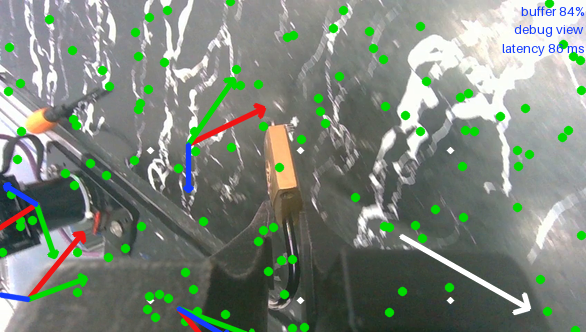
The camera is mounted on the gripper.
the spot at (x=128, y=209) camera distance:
347 mm
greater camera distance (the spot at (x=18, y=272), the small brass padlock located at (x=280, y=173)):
the spot at (x=18, y=272)
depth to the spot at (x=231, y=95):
236 mm
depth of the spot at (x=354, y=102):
188 mm
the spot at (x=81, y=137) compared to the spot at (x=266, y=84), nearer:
the spot at (x=266, y=84)
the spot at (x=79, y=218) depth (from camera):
366 mm
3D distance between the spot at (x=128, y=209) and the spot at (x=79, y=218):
76 mm
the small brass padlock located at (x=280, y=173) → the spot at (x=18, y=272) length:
802 mm
